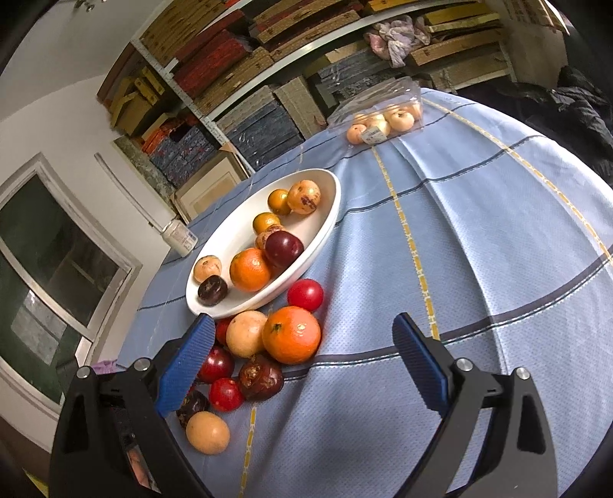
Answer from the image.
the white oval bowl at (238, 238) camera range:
38.9 cm
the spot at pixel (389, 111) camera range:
33.7 cm
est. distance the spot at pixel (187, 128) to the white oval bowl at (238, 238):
156.9 cm
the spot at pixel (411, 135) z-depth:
31.2 cm
